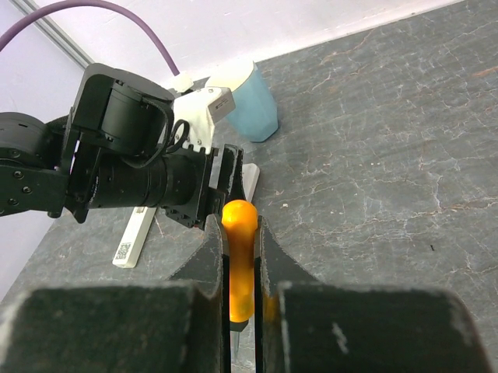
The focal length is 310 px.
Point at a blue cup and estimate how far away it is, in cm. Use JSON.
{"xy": [253, 118], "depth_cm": 44.1}
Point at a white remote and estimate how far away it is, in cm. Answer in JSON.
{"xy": [130, 246], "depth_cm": 47.6}
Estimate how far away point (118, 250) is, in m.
0.486
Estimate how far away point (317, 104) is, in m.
0.475
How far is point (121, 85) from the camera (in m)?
0.221
